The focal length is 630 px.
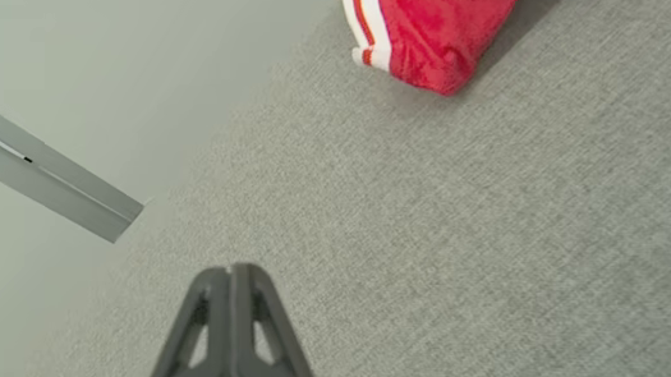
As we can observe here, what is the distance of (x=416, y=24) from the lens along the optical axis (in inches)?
10.33

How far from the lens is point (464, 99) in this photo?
26.0 cm

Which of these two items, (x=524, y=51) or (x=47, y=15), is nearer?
(x=524, y=51)

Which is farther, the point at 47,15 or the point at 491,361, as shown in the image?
the point at 47,15

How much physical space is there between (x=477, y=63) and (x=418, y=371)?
0.418ft

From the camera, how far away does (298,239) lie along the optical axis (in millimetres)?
280

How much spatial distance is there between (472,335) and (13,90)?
67.1 cm

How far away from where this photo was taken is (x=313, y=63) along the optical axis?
0.37m

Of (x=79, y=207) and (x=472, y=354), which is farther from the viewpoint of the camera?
(x=79, y=207)

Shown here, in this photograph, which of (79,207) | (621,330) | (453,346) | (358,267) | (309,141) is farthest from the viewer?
(79,207)

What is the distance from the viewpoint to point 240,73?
77.8 centimetres

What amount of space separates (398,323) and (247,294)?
13.2 cm

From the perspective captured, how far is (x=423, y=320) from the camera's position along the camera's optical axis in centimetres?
21.1

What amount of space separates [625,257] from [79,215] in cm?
73.8

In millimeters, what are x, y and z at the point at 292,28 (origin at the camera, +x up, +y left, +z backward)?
(189, 53, -772)

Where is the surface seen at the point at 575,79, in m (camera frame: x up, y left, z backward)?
(0.035, -0.077, -0.230)

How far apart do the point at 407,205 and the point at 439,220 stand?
0.061 feet

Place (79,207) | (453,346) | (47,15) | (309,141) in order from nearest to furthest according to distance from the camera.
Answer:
(453,346) < (309,141) < (47,15) < (79,207)

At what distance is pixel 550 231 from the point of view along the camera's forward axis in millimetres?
201

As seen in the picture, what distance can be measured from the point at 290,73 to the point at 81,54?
0.42 m

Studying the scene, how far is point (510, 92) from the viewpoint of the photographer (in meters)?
0.25

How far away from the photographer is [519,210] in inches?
8.35

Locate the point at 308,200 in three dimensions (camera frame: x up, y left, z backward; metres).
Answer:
(-0.006, 0.012, -0.291)
